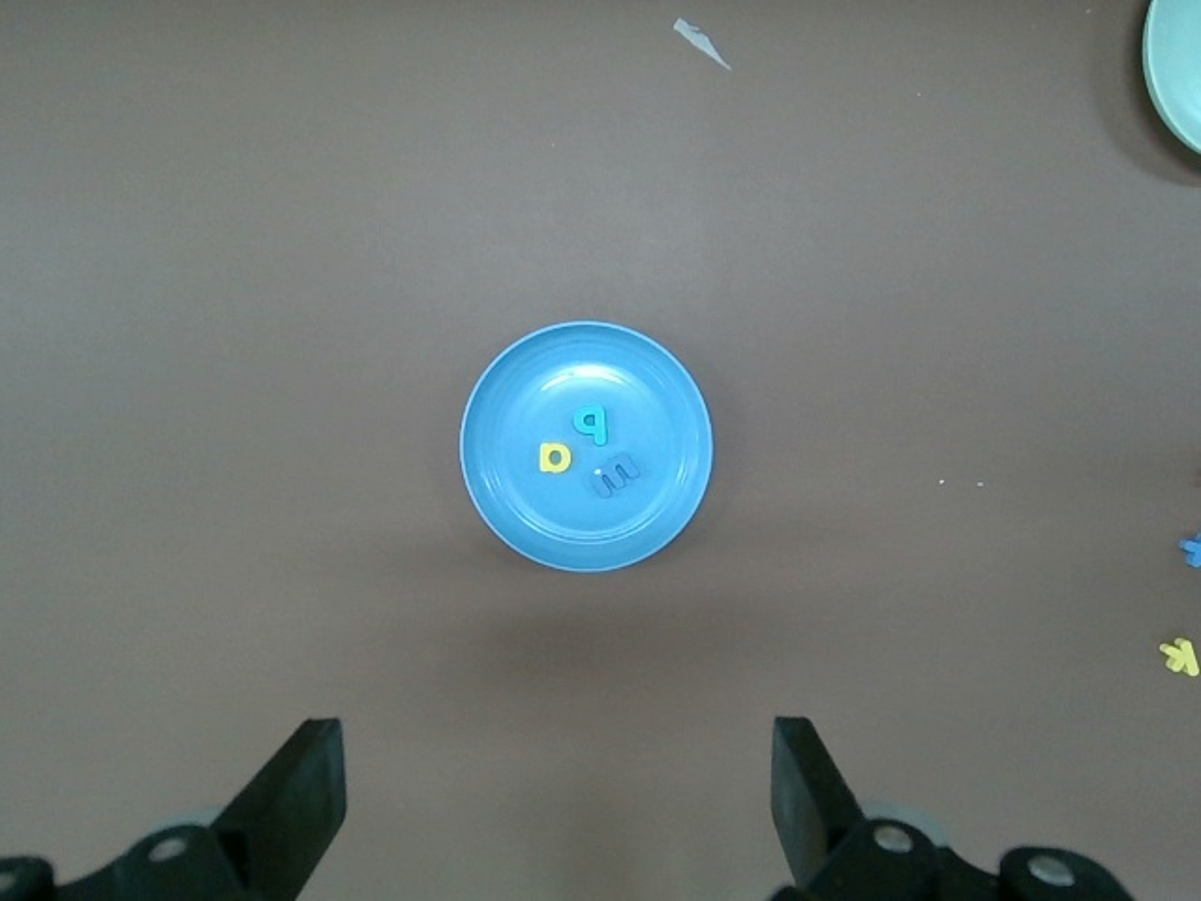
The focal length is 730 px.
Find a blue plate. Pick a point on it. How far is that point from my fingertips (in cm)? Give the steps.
Where the fingertips would meet: pixel (560, 733), depth ≈ 16.4 cm
Blue plate: pixel (663, 513), depth ≈ 58.6 cm
Ahead = object depth - fingertip depth = 58.6 - 16.4 = 42.2 cm
Right of the fingertips ≈ 5.6 cm
Down from the fingertips ≈ -1.8 cm
Total distance = √(ahead² + right² + down²) = √(42.2² + 5.6² + (-1.8)²) = 42.6 cm
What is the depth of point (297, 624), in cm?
61.6
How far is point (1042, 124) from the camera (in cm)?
56.4
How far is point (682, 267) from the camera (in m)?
0.58
